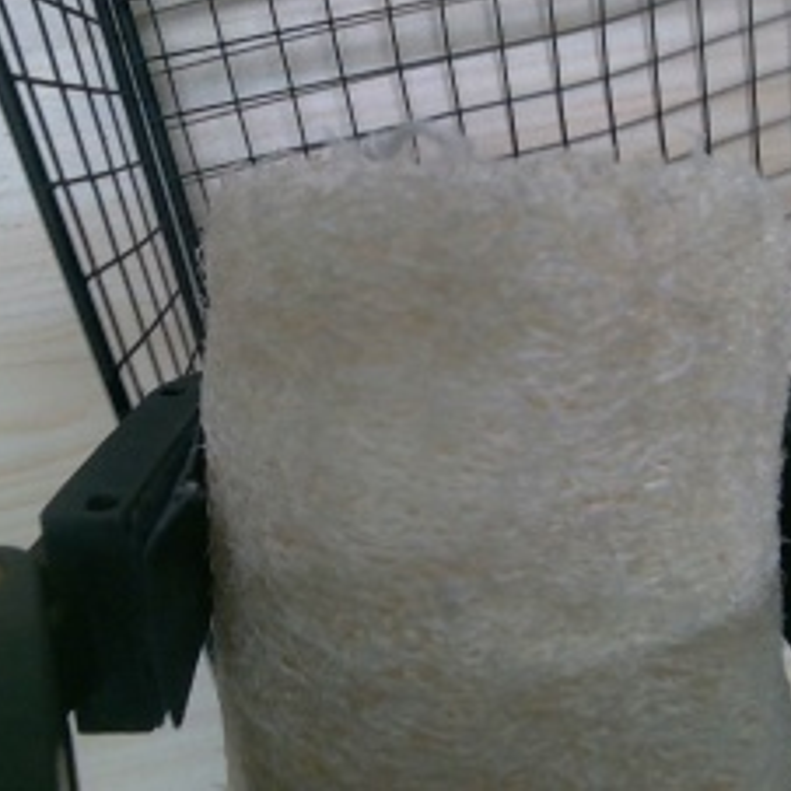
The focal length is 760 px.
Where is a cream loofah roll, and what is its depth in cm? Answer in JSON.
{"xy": [495, 362], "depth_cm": 6.3}
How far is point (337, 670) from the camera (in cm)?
6.8
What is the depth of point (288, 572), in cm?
6.9
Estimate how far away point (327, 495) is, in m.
0.067
